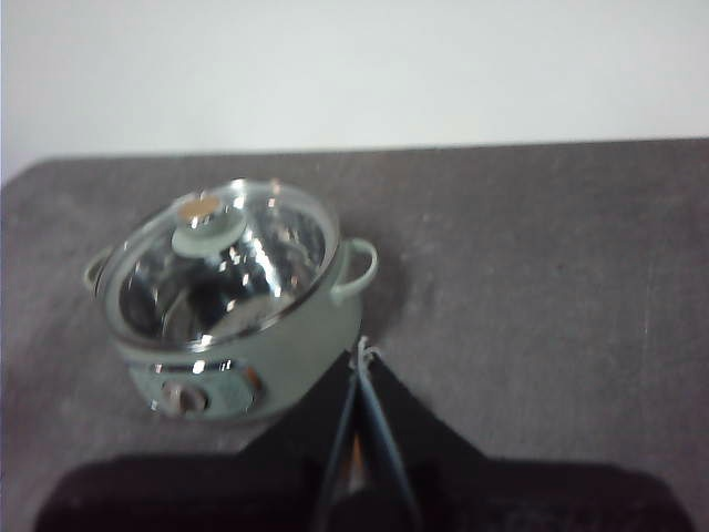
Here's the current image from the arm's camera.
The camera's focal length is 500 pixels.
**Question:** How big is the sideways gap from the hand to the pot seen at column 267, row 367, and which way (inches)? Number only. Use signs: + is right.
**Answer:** -3.2

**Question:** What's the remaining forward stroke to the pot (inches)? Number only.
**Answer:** 9.7

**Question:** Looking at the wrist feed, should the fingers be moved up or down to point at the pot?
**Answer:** down

